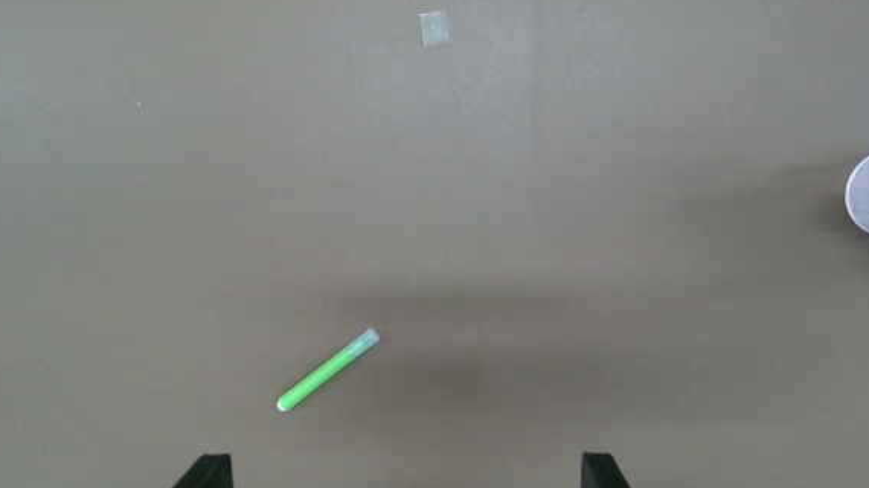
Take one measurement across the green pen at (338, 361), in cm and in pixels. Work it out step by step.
True size ≈ 13.4 cm
Opposite edges: (278, 408), (376, 332)
Apparent size = √((376 - 278)² + (408 - 332)²) = 124 px
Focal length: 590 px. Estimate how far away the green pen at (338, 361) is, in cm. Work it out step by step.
Depth = focal length · true size / apparent size = 590 · 13.4 / 124 = 63.8 cm
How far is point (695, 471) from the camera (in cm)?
60.8
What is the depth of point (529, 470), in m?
0.621
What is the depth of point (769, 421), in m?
0.593
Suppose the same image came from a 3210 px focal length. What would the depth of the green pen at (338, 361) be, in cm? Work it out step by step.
Depth = focal length · true size / apparent size = 3210 · 13.4 / 124 = 346.9 cm
